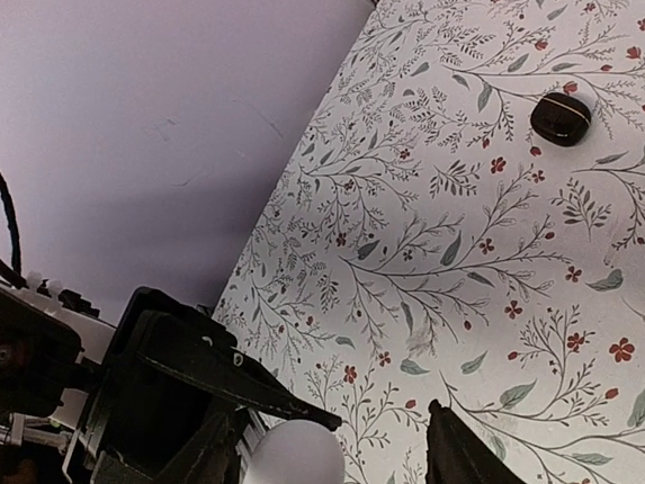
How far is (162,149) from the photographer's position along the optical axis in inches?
23.90

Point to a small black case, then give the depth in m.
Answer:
(561, 117), 0.261 m

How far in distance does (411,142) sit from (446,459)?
0.402 meters

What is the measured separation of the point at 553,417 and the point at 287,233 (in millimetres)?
431

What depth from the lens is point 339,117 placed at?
57.4cm

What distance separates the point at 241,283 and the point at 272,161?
0.801ft

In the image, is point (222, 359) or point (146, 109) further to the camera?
point (146, 109)

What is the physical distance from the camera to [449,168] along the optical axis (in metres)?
0.370

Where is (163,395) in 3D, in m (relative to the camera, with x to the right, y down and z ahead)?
(-0.067, 0.065, 0.145)

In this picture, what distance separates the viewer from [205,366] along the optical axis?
133 millimetres

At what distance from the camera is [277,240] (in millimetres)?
580

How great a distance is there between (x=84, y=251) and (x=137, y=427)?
0.572 meters

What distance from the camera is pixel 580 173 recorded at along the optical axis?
25.7 cm

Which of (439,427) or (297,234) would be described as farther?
(297,234)

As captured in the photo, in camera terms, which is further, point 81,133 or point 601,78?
point 81,133

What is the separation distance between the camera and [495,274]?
0.293 m

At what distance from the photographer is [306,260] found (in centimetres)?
50.3

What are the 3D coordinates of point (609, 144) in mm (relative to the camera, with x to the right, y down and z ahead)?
(230, -77, 242)
